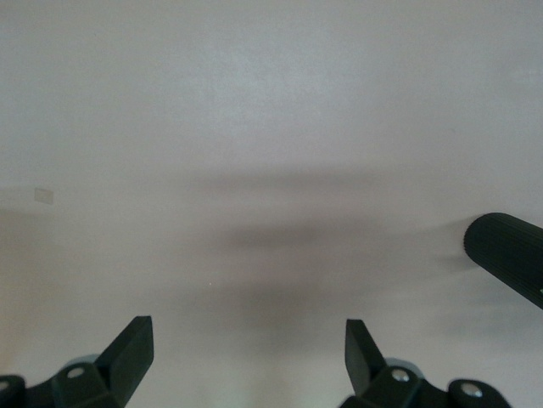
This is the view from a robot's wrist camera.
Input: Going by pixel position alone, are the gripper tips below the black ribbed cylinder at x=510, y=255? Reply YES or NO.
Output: YES.
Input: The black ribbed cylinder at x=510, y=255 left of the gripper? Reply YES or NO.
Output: NO.
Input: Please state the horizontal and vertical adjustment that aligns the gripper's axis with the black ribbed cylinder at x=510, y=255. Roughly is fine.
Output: Right: 34 cm / down: 4 cm.
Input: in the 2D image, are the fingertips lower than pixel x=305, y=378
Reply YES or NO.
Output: NO.
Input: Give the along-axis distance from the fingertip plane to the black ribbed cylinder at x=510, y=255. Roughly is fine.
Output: About 28 cm.
